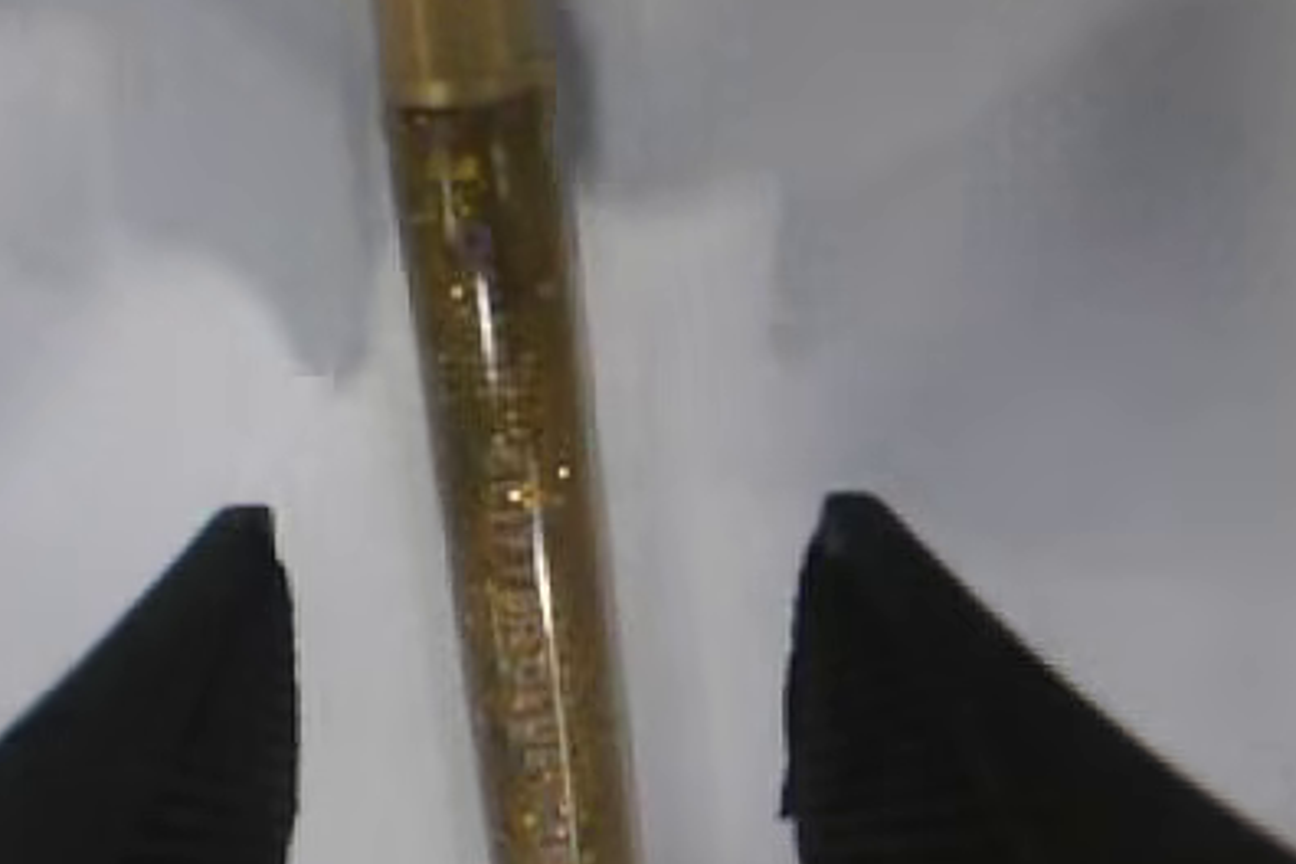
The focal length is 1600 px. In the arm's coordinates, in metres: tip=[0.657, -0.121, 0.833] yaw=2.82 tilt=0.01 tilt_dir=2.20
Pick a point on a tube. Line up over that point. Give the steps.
Tube: at (466, 60)
Spot straight below the gripper: (529, 405)
Offset right in the image: about -0.006 m
Offset up in the image: about 0.031 m
Image right, in the arm's axes = (cos(yaw), sin(yaw)) = (cos(2.82), sin(2.82)) = (-0.949, 0.316)
Image up, in the arm's axes = (-sin(yaw), cos(yaw)) = (-0.316, -0.949)
Move = offset right * image right + offset up * image up = -0.006 * (-0.949, 0.316) + 0.031 * (-0.316, -0.949) = (-0.004, -0.031) m
Target = tip + move = (0.657, -0.121) + (-0.004, -0.031) = (0.653, -0.152) m
Length of the move = sqrt((-0.004)^2 + (-0.031)^2) = 0.031 m
Lined up to begin with (within 0.02 m)? 0.031 >= 0.02, so no
